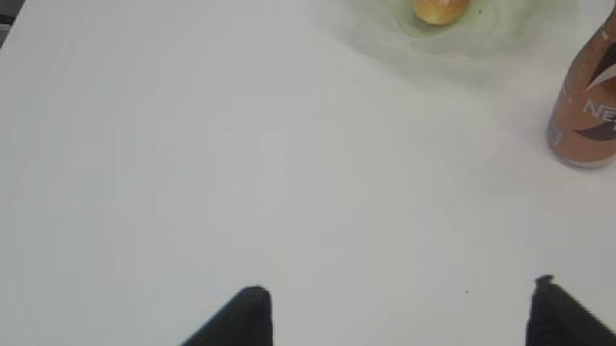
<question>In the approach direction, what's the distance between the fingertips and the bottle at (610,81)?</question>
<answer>28.1 cm</answer>
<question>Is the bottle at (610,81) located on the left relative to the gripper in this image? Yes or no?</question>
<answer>No</answer>
